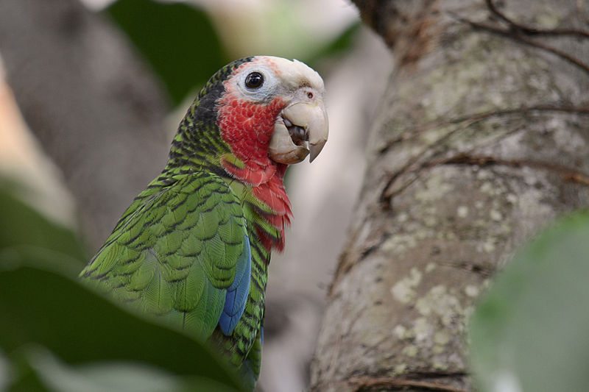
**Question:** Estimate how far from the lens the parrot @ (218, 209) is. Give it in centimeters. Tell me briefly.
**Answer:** It's about 45.2cm away.

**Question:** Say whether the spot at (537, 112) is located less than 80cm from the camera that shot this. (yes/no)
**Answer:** Yes

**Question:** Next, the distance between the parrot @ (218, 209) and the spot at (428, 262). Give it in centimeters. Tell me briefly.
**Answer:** ~9.9cm

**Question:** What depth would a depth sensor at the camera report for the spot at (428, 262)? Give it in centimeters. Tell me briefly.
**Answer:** Depth: 42.1cm.

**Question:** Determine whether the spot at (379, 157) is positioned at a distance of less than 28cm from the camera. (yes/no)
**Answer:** No

